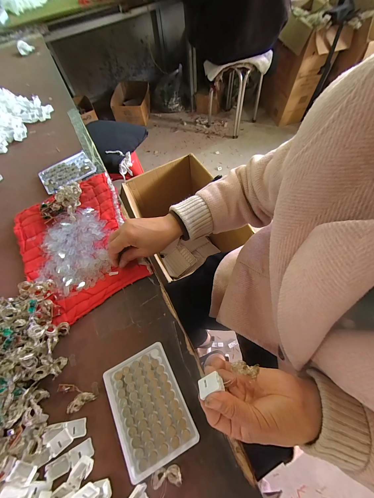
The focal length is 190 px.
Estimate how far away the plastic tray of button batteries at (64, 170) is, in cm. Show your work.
Edge pixels: (42, 185), (91, 161)
Actual span ≈ 14.1 cm
Span in the image = √((91 - 42)² + (185 - 161)²) = 55 px
Distance from the camera = focal length · actual span / span in the image = 190 · 14.1 / 55 = 48.7 cm
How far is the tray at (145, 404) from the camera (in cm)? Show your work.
Edge pixels: (124, 361), (167, 464)
Actual span ≈ 15.7 cm
Span in the image = √((167 - 124)² + (464 - 361)²) = 112 px
Distance from the camera = focal length · actual span / span in the image = 190 · 15.7 / 112 = 26.6 cm
